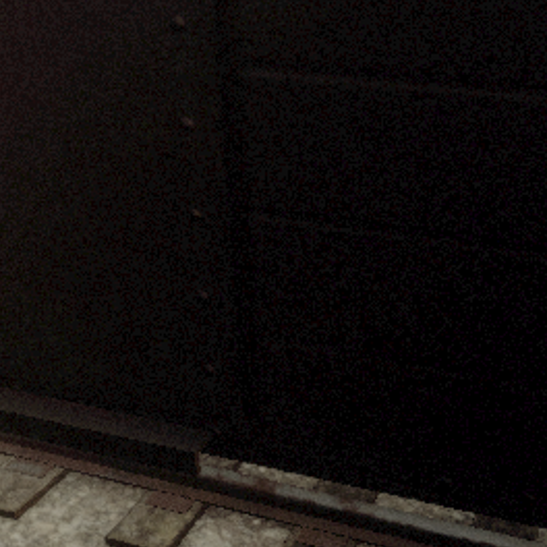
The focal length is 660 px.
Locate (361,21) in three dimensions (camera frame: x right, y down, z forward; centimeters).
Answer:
(28, -78, 200)

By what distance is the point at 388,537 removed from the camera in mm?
3830

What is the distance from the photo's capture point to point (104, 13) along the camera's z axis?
240 centimetres

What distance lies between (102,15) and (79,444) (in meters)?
1.79

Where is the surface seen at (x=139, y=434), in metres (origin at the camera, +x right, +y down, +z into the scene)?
(-0.51, 0.67, 3.03)

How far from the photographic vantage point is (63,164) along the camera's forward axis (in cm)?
274

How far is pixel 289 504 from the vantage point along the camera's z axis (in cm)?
409

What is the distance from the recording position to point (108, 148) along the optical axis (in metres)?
2.62

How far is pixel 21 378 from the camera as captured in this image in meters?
3.35

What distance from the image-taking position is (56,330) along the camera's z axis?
313 cm

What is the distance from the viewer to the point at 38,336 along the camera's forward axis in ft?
10.5

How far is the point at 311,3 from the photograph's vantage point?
2.05 metres

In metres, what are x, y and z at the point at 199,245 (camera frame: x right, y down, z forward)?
(-0.24, -0.11, 2.62)
